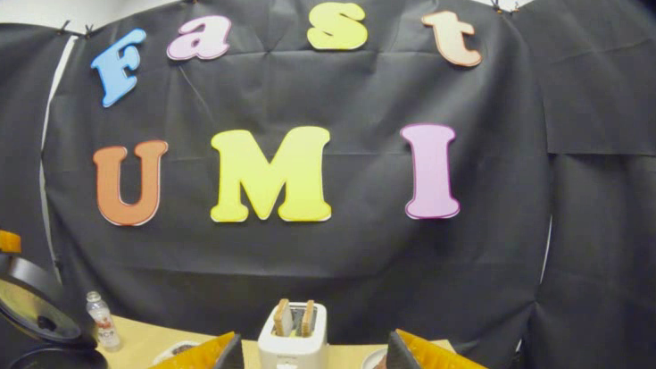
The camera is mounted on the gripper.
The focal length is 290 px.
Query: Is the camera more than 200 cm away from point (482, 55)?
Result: no
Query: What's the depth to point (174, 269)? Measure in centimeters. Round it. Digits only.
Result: 77
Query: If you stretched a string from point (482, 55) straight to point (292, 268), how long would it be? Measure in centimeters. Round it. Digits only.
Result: 110
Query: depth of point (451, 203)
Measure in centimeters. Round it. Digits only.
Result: 81
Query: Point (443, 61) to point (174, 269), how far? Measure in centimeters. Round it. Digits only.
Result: 120
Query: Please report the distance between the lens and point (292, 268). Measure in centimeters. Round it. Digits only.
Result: 78
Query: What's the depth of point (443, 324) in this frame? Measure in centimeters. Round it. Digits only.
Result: 76
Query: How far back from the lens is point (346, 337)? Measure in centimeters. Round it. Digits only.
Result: 76
